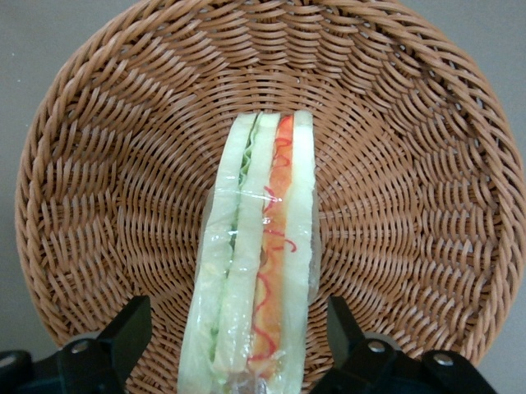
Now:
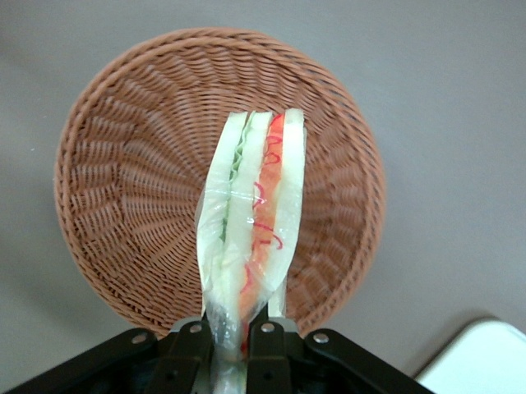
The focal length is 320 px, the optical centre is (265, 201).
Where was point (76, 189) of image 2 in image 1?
[50, 194]
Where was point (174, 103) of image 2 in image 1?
[216, 87]
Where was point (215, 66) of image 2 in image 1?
[293, 39]
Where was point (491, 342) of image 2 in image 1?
out of view
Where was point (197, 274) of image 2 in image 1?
hidden
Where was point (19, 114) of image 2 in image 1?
out of view
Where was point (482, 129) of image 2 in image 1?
out of view
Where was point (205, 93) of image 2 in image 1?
[263, 79]
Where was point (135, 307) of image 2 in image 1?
hidden
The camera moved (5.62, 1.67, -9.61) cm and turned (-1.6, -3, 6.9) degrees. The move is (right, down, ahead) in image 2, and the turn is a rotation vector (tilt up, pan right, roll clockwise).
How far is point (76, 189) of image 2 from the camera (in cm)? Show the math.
In image 1: (50, 194)
Lens distortion: small
With the camera's turn undone = (50, 194) rotated by (1.6, 3, -6.9) degrees = (74, 210)
Disparity in y = 210 − 189 = 21 px
Pixels from centre = 210 − 201 = 9 px
Depth = (focal length × move down − pixels from centre × move ahead) / disparity = (320 × 1.67 − 9 × (-9.61)) / 21 = (534.4 − (-86.49)) / 21 = 620.89 / 21 = 29.6 cm
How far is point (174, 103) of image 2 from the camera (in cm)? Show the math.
In image 1: (216, 87)
Lens distortion: small
With the camera's turn undone = (216, 87) rotated by (1.6, 3, -6.9) degrees = (219, 84)
Disparity in x = 219 − 174 = 45 px
Pixels from centre = 219 − 265 = -46 px
Depth = (focal length × move right − pixels from centre × move ahead) / disparity = (320 × 5.62 − (-46) × (-9.61)) / 45 = (1798.4 − 442.06) / 45 = 1356.34 / 45 = 30.1 cm
